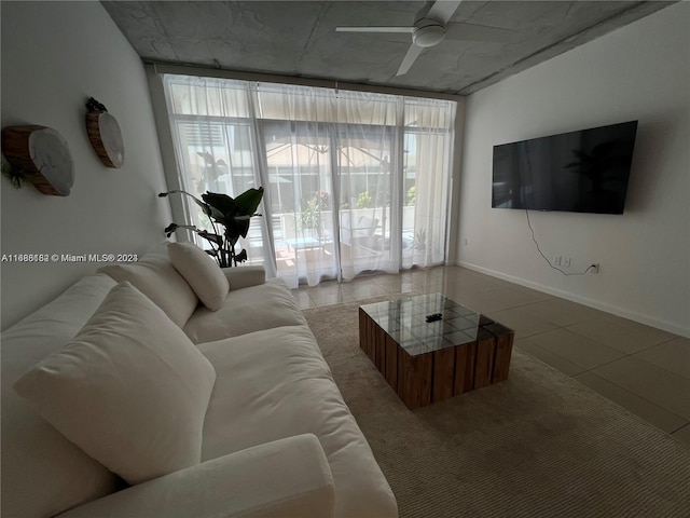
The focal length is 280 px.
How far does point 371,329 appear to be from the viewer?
74.2 inches

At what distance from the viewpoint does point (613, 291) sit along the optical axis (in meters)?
2.55

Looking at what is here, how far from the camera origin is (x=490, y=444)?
4.25ft

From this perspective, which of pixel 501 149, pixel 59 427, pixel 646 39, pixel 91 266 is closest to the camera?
pixel 59 427

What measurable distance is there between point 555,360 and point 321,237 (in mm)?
2628

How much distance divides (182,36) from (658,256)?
169 inches

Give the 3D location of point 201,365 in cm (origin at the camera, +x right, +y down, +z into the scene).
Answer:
(-52, 38, 99)

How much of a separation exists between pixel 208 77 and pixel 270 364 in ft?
10.1

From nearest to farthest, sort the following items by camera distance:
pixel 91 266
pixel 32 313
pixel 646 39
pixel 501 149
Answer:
pixel 32 313 < pixel 91 266 < pixel 646 39 < pixel 501 149

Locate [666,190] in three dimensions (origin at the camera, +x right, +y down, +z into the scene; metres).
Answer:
(2.52, -0.54, 2.16)

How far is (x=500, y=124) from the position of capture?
3436 mm

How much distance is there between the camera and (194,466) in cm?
65

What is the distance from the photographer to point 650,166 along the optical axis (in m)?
2.22

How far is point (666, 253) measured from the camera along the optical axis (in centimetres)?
221

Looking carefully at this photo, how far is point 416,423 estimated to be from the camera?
1.42 meters

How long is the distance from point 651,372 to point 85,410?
2.79m

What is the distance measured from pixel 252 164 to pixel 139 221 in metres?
1.37

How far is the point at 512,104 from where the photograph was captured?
326 centimetres

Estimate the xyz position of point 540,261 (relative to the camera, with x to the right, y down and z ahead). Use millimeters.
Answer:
(2241, 31, 3152)

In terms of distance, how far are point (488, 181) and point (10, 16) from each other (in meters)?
4.18

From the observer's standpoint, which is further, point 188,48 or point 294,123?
point 294,123

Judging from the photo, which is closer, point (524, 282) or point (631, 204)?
point (631, 204)
